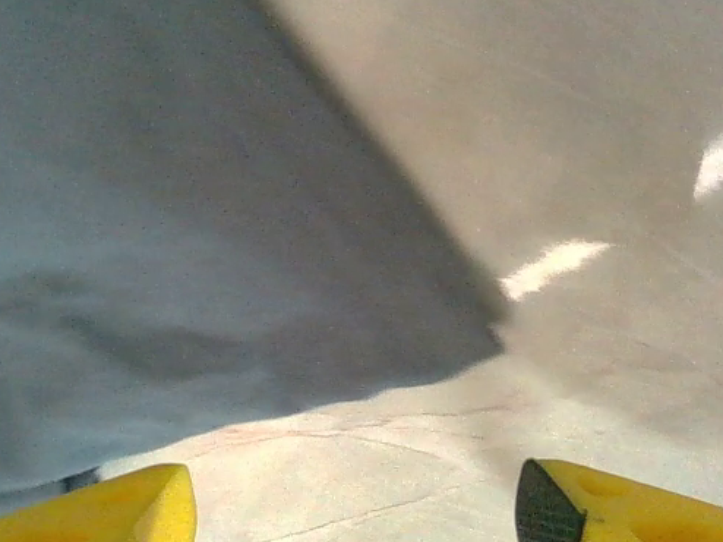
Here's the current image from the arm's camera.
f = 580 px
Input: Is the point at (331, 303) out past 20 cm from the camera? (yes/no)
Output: No
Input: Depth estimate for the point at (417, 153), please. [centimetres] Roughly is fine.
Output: 11 cm
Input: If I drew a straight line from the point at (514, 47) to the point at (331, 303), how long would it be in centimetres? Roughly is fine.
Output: 7 cm
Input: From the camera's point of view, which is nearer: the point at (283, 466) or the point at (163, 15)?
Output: The point at (163, 15)
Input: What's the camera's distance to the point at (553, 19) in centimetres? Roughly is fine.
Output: 9 cm
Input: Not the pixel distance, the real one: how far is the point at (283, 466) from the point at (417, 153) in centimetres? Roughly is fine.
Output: 12 cm
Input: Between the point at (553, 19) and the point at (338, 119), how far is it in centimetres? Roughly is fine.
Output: 4 cm
